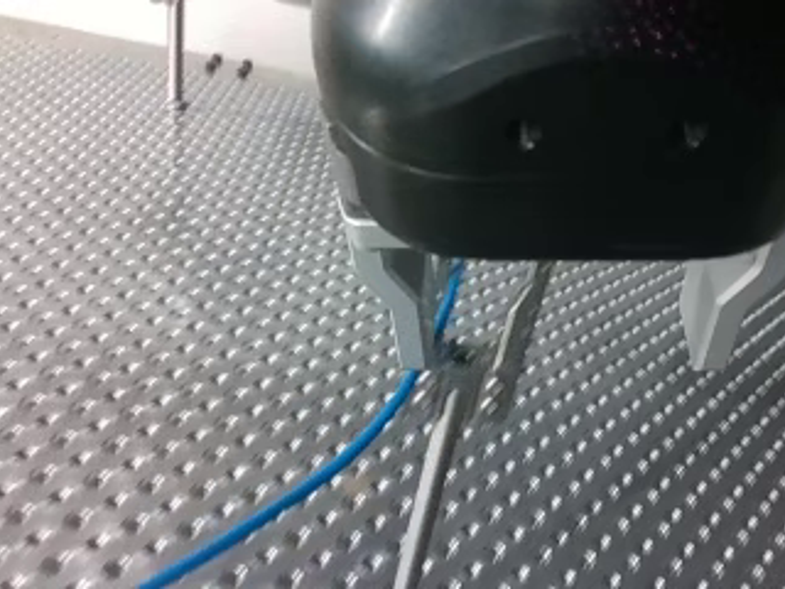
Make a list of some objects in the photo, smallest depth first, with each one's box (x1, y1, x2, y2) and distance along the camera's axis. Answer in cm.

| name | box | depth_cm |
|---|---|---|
| black screw | [505, 120, 542, 152] | 7.9 |
| metal rod | [395, 380, 473, 589] | 21.6 |
| metal rod | [167, 0, 184, 108] | 57.8 |

